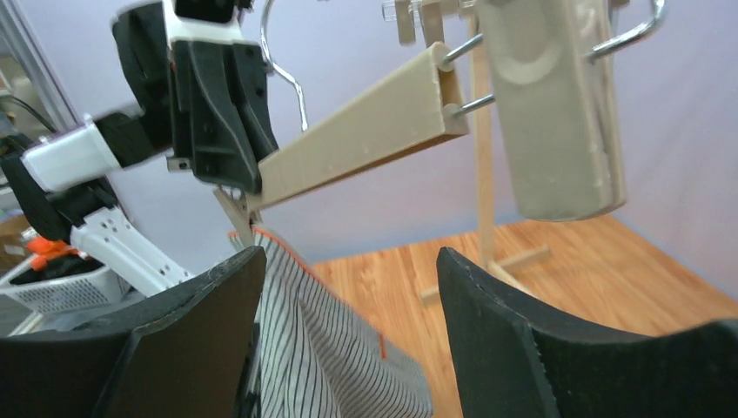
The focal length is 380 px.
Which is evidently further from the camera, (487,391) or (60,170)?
(60,170)

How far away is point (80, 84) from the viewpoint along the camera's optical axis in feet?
2.236

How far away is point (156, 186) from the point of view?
2.559 ft

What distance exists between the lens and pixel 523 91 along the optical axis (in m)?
0.083

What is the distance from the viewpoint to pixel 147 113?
1.179 ft

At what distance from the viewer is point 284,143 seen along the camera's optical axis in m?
0.755

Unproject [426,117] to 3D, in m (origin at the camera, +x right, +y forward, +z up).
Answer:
(0.018, 0.113, 0.027)

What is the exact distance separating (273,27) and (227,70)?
1.489 feet

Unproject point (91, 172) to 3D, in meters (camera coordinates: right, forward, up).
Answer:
(-0.326, 0.441, 0.040)

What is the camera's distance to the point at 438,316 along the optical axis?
0.637 metres

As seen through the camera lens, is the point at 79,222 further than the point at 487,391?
Yes

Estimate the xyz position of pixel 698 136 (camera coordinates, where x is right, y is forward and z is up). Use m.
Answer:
(0.508, 0.565, 0.107)

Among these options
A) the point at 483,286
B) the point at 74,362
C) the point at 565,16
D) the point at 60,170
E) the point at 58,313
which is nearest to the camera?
the point at 74,362

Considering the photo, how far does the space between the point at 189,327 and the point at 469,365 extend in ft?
0.246

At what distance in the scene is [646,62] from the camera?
0.637 metres

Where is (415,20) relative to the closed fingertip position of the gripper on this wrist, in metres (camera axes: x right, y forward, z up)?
(0.071, 0.333, 0.260)

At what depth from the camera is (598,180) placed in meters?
0.075

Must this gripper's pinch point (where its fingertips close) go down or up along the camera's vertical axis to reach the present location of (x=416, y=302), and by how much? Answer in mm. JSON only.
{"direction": "down", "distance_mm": 154}

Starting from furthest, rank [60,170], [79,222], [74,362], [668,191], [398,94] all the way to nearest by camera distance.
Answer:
[668,191] → [79,222] → [60,170] → [398,94] → [74,362]

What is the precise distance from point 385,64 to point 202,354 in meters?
0.690

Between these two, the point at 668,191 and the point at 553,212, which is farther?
the point at 668,191

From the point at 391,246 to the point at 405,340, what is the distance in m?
0.309

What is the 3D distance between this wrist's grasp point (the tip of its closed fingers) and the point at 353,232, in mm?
713

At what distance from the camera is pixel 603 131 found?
75 mm

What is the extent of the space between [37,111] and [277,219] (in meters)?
0.497

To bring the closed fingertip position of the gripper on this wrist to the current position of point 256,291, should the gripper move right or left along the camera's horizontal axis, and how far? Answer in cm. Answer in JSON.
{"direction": "left", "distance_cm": 3.5}

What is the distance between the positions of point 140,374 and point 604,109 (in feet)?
0.339
